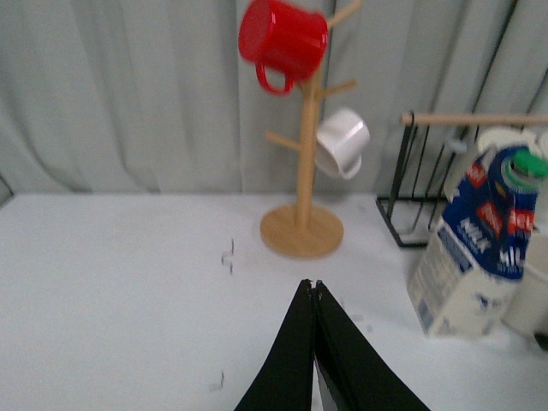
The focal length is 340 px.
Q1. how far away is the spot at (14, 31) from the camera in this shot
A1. Looks like 42.9 cm.

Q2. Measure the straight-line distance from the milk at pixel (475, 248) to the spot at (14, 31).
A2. Looks like 59.1 cm.

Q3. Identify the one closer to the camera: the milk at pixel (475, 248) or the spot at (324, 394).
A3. That's the spot at (324, 394).

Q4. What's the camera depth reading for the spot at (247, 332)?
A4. Its depth is about 37.3 cm.

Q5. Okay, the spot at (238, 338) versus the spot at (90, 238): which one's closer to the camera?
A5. That's the spot at (238, 338).

